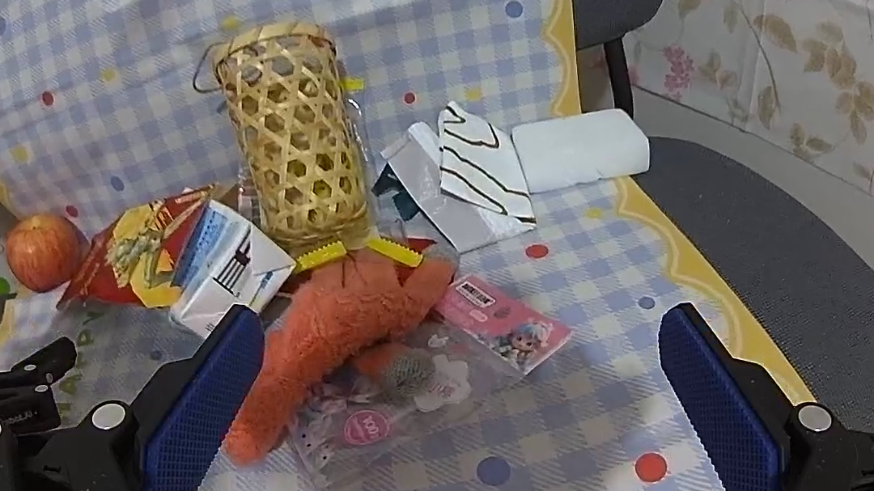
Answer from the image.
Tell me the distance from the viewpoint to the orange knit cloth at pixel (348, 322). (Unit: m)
roughly 0.227 m
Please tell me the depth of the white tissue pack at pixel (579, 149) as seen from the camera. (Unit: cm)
roughly 38.7 cm
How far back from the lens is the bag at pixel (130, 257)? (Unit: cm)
roughly 27.0 cm
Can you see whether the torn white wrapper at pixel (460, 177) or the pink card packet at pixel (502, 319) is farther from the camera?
the torn white wrapper
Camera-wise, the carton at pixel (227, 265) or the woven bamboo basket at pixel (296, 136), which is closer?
the carton
